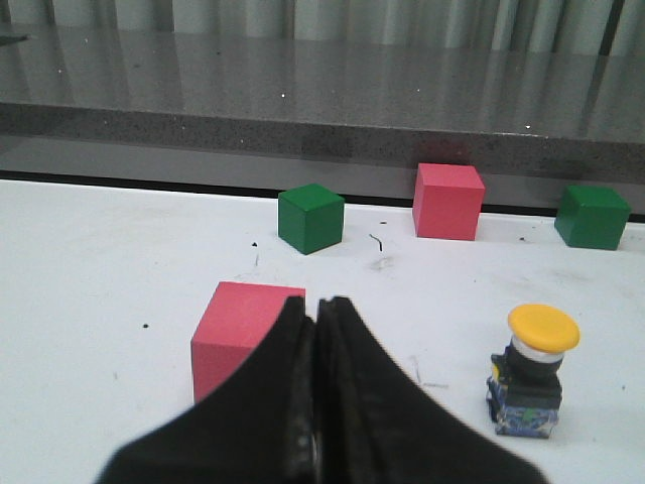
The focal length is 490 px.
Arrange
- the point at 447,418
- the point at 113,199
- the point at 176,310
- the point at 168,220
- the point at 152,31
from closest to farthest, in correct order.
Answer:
the point at 447,418
the point at 176,310
the point at 168,220
the point at 113,199
the point at 152,31

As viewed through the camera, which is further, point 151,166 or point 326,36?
point 326,36

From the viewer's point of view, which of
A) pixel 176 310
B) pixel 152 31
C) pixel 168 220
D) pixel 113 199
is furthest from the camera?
pixel 152 31

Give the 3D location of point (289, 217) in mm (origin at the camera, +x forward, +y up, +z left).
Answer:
(487, 2, 33)

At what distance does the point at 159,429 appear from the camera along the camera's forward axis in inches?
2.45

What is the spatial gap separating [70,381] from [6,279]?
15.4 cm

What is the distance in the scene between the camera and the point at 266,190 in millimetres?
602

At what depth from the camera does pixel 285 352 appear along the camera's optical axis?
0.09 meters

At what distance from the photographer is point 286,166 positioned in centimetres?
58.3

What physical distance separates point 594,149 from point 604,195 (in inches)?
2.12

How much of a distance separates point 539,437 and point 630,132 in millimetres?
407

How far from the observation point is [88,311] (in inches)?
15.59

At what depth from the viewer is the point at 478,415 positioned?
0.32 meters

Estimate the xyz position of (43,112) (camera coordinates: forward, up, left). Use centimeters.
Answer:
(57.5, 12.3, 32.2)

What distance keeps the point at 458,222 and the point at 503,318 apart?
5.05 inches

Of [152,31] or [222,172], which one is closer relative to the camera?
[222,172]

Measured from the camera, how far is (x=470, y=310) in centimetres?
42.0

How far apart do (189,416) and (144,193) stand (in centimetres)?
56.9

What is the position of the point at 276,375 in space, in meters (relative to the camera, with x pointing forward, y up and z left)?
(0.079, -0.025, 0.007)

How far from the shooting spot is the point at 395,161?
56.7 centimetres

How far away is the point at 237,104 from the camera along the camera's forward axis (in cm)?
60.8

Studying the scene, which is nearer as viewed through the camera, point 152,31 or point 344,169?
point 344,169

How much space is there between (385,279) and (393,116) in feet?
0.74
